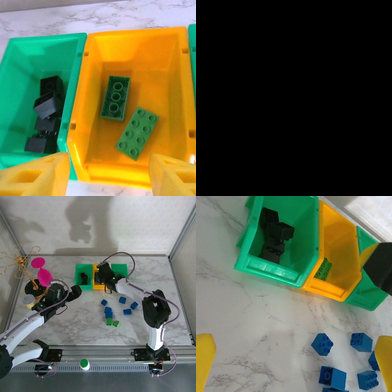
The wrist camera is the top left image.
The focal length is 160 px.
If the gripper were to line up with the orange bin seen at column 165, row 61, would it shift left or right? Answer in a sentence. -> From the hand's current position, the orange bin seen at column 165, row 61 is to the right.
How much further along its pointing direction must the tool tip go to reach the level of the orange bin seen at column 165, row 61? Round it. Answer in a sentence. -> Moving straight along its axis, the tool tip reaches the level of the orange bin seen at column 165, row 61 after 0.16 m.
